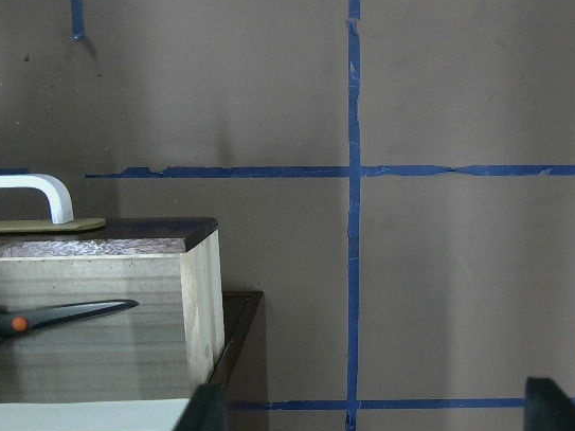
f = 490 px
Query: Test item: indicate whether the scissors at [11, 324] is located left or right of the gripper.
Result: Left
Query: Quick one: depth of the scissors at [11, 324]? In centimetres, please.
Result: 33.0 centimeters
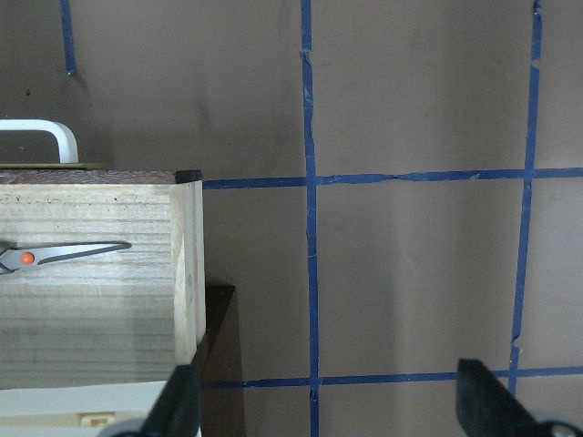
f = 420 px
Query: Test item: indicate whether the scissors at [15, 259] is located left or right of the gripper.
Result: Left
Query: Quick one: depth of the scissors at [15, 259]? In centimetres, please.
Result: 34.4 centimeters
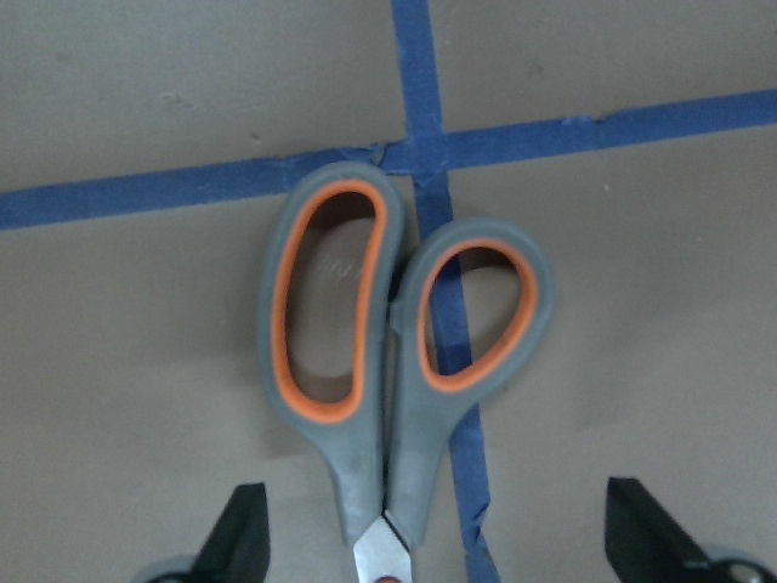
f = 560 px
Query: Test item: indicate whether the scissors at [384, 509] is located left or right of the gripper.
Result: Left
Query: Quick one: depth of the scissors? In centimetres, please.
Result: 16.1 centimeters
